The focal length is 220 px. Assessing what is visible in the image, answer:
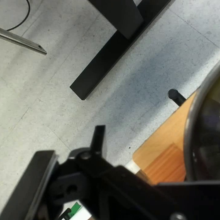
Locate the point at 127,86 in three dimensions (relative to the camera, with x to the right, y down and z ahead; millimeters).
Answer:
(59, -81, 756)

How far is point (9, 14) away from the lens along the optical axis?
0.918 m

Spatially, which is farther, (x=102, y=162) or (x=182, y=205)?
(x=102, y=162)

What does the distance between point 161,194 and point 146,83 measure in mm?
671

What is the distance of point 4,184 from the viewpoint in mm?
949

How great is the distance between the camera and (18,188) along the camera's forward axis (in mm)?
94

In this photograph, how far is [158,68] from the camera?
71.2cm

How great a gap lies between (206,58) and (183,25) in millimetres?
127

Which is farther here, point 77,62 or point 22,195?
point 77,62

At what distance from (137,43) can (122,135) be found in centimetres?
31.1

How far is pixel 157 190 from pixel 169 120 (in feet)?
0.357

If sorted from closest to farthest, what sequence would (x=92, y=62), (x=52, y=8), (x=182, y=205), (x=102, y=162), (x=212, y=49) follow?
(x=182, y=205) < (x=102, y=162) < (x=212, y=49) < (x=92, y=62) < (x=52, y=8)

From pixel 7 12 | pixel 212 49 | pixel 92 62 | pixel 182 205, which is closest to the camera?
pixel 182 205

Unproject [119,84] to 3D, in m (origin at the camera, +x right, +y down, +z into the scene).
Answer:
(0.034, -0.088, 0.766)

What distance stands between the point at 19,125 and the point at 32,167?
0.871 meters

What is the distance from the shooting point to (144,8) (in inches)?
27.48

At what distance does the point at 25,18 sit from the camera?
0.890 meters

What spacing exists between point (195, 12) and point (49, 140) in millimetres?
672

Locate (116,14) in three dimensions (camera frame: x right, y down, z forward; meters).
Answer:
(0.015, -0.228, 0.536)

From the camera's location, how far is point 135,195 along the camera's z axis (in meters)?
0.080

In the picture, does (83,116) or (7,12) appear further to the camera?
(7,12)

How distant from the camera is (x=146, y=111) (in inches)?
28.80

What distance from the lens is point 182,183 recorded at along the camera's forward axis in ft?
0.313
